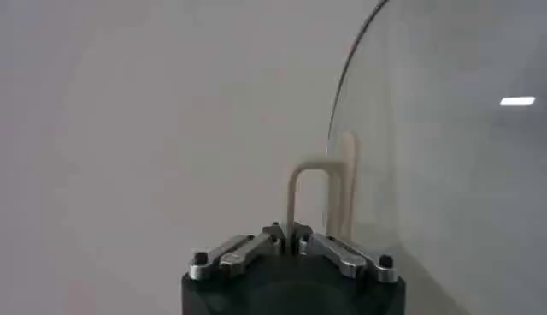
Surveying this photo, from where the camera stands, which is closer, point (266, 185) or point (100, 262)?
point (266, 185)

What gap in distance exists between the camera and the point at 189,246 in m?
0.64

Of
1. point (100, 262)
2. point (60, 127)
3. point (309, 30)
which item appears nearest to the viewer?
point (309, 30)

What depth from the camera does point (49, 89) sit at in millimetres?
585

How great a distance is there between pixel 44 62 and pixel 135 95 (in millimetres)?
194

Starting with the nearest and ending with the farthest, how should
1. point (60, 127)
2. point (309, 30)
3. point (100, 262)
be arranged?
point (309, 30)
point (60, 127)
point (100, 262)

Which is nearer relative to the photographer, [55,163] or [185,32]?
[185,32]

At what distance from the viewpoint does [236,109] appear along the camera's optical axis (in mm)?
578

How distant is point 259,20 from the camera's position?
546mm

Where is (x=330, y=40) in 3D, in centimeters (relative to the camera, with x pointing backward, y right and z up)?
(-54.6, 11.4, 22.7)

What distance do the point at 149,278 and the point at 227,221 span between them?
0.788 ft

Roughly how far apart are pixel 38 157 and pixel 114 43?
0.30 m

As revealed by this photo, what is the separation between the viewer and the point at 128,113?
59.0cm

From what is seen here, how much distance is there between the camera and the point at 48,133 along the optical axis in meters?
0.60

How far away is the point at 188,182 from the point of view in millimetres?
611

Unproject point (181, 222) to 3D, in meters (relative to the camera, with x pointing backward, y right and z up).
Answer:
(-0.627, -0.201, -0.143)

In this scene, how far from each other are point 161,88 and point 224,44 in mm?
157

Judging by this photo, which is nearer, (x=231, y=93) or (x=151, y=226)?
(x=231, y=93)

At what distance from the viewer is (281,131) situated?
581 millimetres

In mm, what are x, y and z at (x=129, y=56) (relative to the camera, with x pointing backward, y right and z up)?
(-567, -288, 204)

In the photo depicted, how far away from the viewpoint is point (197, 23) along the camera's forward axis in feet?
1.81

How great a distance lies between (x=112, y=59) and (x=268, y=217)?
0.46 m

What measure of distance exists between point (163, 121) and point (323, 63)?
348mm
